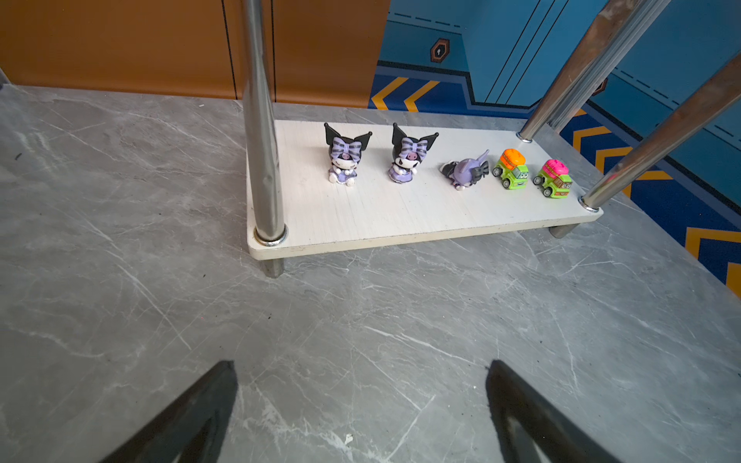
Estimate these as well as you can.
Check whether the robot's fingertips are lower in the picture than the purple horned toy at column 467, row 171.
Yes
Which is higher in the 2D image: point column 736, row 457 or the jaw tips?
The jaw tips
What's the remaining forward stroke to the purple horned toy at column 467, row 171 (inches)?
10
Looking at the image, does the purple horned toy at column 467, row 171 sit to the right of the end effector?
Yes
